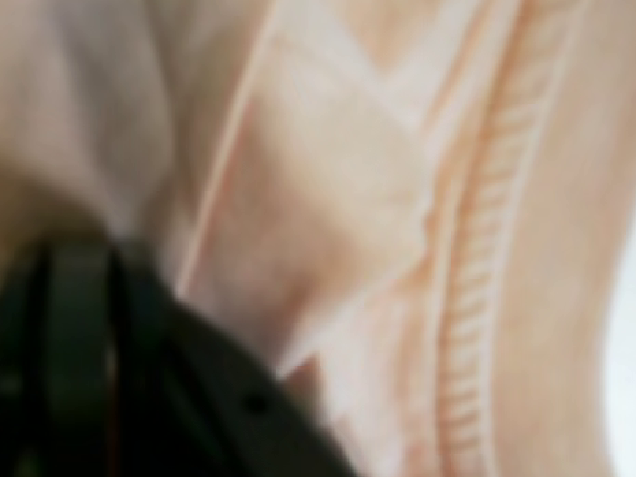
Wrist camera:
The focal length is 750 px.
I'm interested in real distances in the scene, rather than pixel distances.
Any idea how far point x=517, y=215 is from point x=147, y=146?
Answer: I'd say 0.052 m.
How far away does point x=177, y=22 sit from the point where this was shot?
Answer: Close to 0.097 m.
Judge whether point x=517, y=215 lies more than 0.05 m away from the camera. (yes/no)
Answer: Yes.
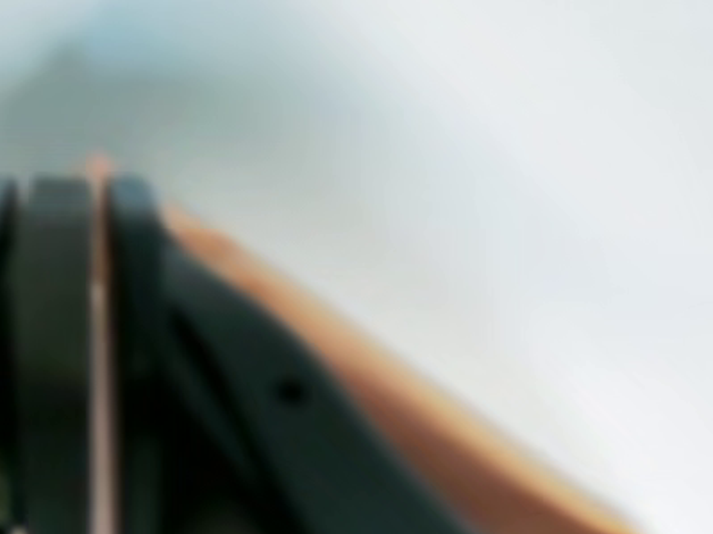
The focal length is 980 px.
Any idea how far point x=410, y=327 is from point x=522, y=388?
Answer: I'd say 0.021 m.
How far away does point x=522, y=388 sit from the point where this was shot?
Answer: Close to 0.183 m.
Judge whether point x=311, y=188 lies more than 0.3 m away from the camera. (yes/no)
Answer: No.
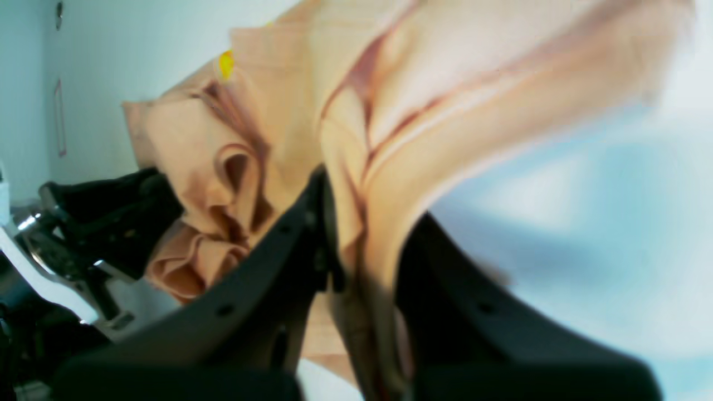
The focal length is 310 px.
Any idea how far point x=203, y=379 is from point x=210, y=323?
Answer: I'd say 0.018 m.
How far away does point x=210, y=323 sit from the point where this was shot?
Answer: Close to 0.054 m.
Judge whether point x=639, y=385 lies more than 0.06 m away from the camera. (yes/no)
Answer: No.
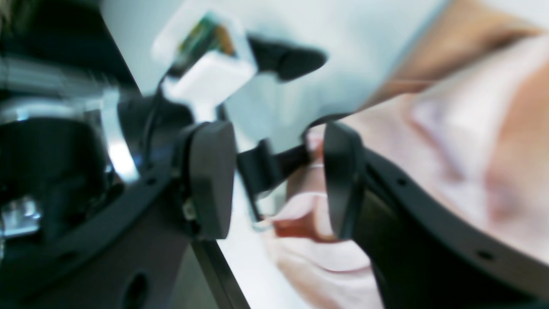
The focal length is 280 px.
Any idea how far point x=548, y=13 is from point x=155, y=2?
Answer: I'd say 0.322 m.
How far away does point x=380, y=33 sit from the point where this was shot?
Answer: Close to 0.153 m.
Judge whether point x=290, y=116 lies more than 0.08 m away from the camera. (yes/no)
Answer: Yes.
